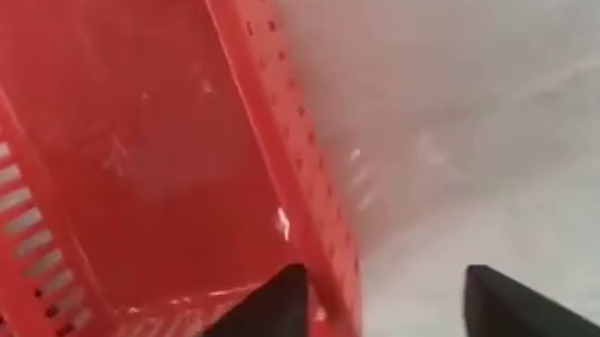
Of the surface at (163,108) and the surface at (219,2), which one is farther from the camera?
the surface at (163,108)
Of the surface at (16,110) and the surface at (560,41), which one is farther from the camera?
the surface at (16,110)
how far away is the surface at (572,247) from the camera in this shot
approximately 18.3 cm
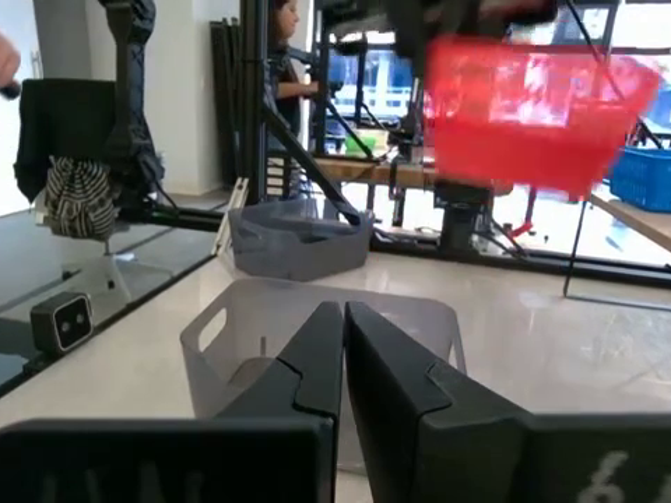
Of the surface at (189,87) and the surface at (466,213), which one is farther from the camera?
the surface at (189,87)
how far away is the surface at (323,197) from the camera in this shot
approximately 82.6 cm
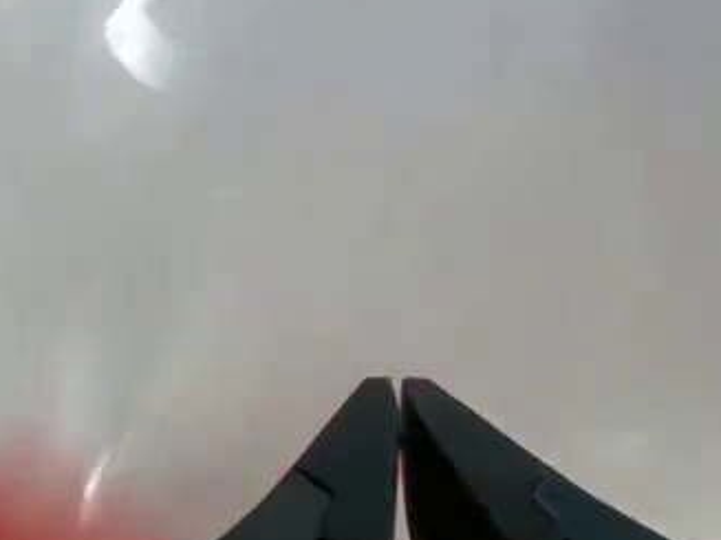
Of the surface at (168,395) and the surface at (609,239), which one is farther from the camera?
the surface at (609,239)
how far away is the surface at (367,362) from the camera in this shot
approximately 17.8 cm
